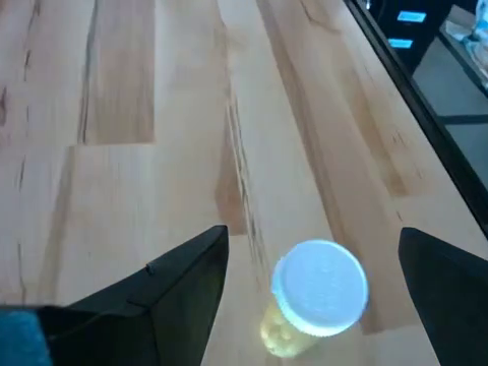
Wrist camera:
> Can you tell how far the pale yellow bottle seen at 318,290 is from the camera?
Roughly 9.4 cm
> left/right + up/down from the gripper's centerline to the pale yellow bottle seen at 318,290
Left 0.2 cm / down 0.5 cm
